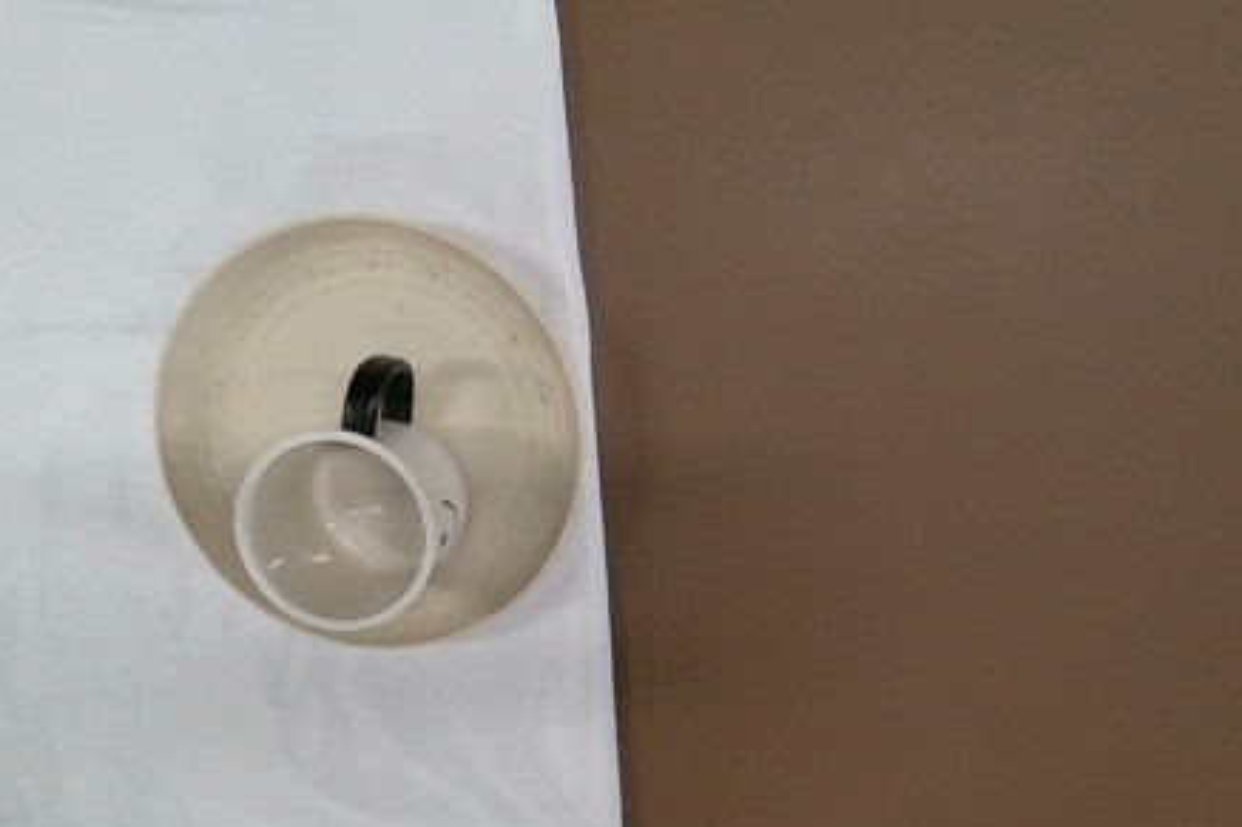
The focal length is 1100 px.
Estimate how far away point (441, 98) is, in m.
0.56
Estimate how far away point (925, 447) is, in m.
0.60
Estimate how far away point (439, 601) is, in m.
0.61
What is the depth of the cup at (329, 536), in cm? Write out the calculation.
Real size ~ 11.4 cm
Opposite edges: (266, 594), (436, 439)
Apparent size = sqrt((436 - 266)**2 + (594 - 439)**2) = 230 px
Depth = focal length * real size / apparent size = 1100 * 11.4 / 230 = 54.5 cm
